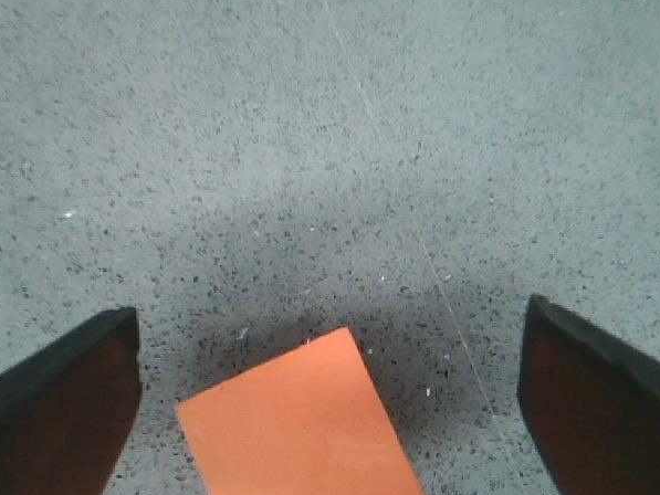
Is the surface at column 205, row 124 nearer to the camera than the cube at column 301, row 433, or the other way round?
the cube at column 301, row 433
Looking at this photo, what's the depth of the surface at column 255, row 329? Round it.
24 centimetres
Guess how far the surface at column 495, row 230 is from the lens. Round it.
27 centimetres
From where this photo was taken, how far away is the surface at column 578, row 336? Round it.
8 centimetres
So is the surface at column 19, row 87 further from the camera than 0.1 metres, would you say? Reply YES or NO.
YES
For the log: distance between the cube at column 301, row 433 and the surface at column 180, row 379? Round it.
8 centimetres
